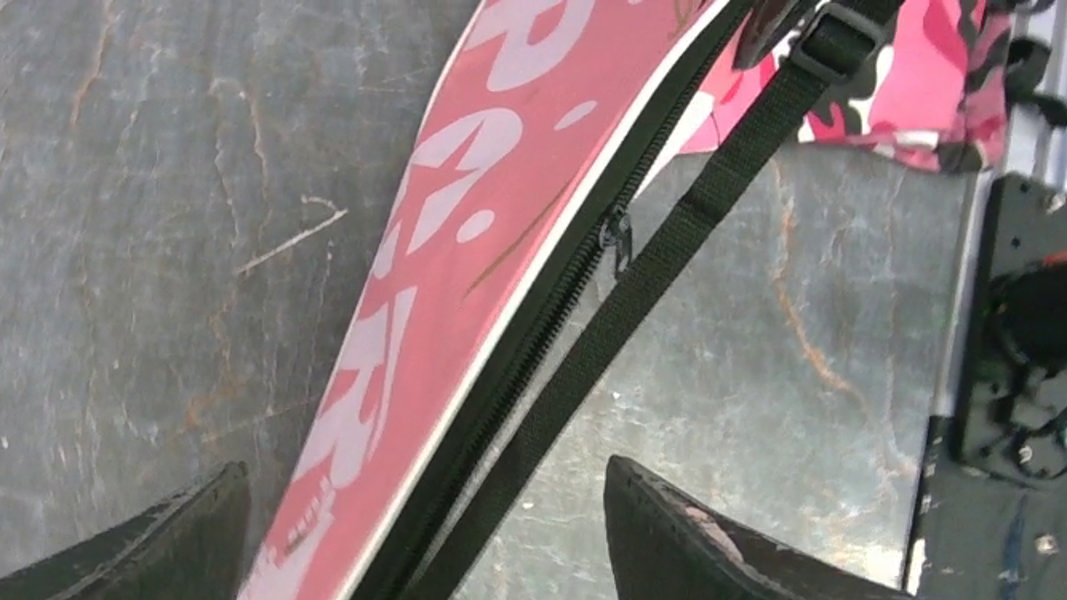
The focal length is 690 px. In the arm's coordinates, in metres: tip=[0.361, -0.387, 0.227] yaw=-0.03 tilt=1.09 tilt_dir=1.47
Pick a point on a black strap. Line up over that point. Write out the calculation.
Black strap: at (840, 40)
Spot straight below the gripper: (412, 481)
Offset right in the image ≈ 0.137 m
Offset up in the image ≈ 0.139 m
Image right, in the arm's axes = (cos(yaw), sin(yaw)) = (cos(-0.03), sin(-0.03)) = (1.000, -0.030)
Image up, in the arm's axes = (-sin(yaw), cos(yaw)) = (0.030, 1.000)
Move = offset right · image right + offset up · image up = 0.137 · (1.000, -0.030) + 0.139 · (0.030, 1.000) = (0.141, 0.135) m
New position = tip + move = (0.361, -0.387) + (0.141, 0.135) = (0.502, -0.252) m
Distance to move = √(0.141² + 0.135²) = 0.195 m
Lined up before the move (within 0.02 m)? 0.195 ≥ 0.02, so no
